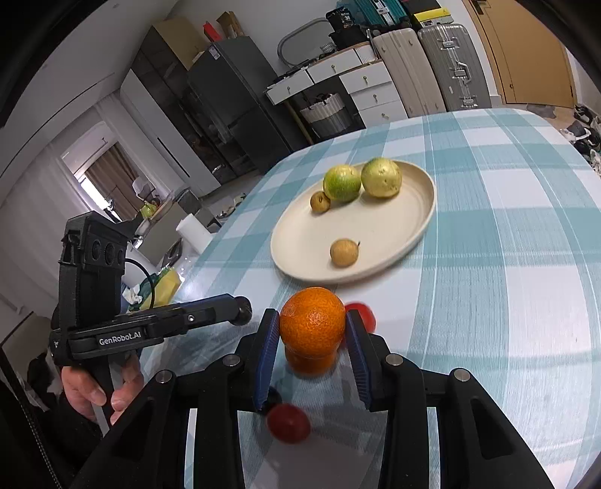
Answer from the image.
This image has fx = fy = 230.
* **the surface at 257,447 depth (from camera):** 14cm
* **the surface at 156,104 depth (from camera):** 188cm
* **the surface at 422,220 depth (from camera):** 20cm
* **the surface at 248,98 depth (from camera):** 156cm
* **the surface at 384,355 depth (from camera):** 8cm
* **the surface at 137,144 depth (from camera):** 228cm
